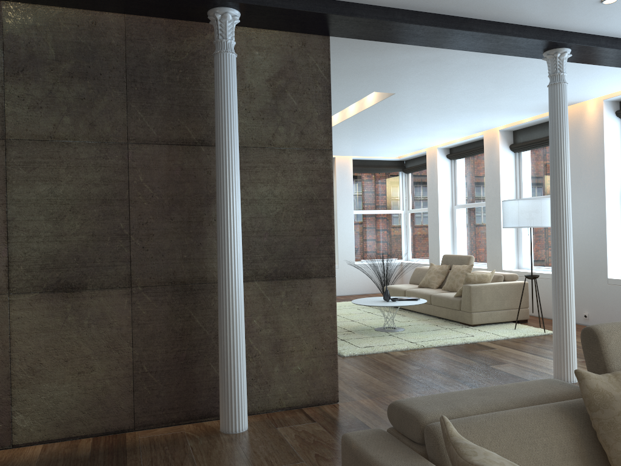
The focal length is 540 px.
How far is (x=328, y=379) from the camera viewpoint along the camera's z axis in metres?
4.23

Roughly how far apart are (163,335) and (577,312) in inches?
237

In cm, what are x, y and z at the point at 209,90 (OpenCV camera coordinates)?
(-74, -105, 394)

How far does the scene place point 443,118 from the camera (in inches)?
310

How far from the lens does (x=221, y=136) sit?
368cm

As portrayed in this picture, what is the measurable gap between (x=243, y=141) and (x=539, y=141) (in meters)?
6.01

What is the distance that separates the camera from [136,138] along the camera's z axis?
3.76 meters

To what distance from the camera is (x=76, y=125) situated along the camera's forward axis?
364 centimetres

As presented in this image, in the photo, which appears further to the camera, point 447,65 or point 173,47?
point 447,65

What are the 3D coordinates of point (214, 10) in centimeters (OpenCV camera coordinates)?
(-65, -151, 366)

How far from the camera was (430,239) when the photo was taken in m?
11.0

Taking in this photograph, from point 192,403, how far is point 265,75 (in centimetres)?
249

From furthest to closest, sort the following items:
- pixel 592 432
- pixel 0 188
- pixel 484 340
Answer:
pixel 484 340 → pixel 0 188 → pixel 592 432

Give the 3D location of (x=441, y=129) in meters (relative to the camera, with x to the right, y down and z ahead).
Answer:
(2.14, -1.68, 8.75)

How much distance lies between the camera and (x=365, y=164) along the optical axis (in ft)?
39.8

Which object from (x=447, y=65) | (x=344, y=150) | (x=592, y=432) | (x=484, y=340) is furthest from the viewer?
(x=344, y=150)

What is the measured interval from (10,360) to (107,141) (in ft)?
5.14

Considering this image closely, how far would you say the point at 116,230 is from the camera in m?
3.71

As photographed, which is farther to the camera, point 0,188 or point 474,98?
point 474,98

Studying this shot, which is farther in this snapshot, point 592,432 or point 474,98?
point 474,98

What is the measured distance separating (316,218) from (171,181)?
1131mm

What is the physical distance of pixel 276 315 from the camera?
13.4ft

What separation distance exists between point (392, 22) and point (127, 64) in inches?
76.1
